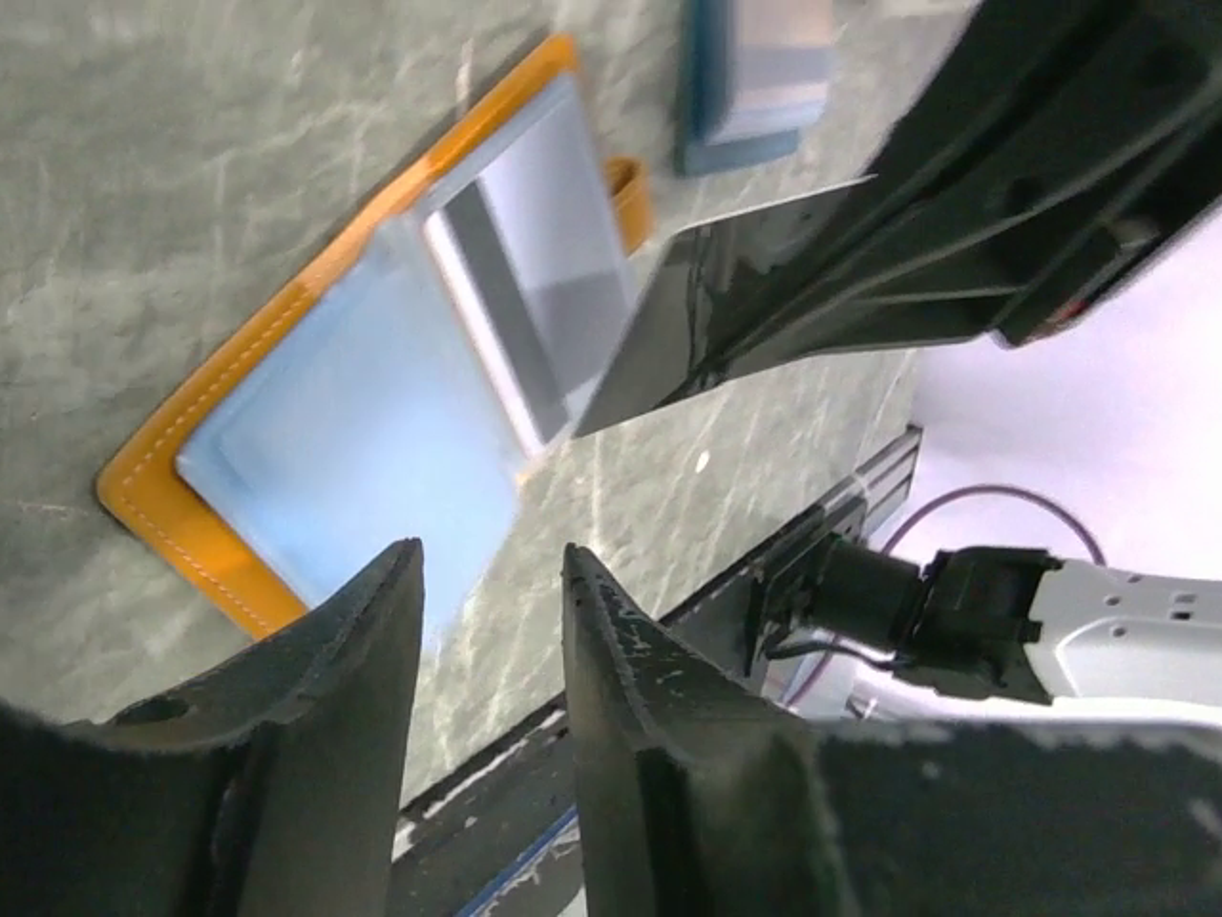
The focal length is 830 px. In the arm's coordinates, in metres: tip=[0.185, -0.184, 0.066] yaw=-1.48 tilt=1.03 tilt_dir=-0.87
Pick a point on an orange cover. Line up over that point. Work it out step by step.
Orange cover: pixel (147, 497)
Spot straight below the gripper: (304, 490)
Error right in the image ≈ -0.031 m
Error up in the image ≈ 0.008 m
Image right, in the arm's axes = (cos(yaw), sin(yaw)) = (cos(-1.48), sin(-1.48)) = (0.091, -0.996)
Image up, in the arm's axes = (-sin(yaw), cos(yaw)) = (0.996, 0.091)
Move = error right × image right + error up × image up = -0.031 × (0.091, -0.996) + 0.008 × (0.996, 0.091) = (0.005, 0.032) m
New position = tip + move = (0.185, -0.184) + (0.005, 0.032) = (0.190, -0.152) m
Length of the move = √(0.005² + 0.032²) = 0.032 m
Lined up before moving (within 0.02 m)? 0.032 ≥ 0.02, so no
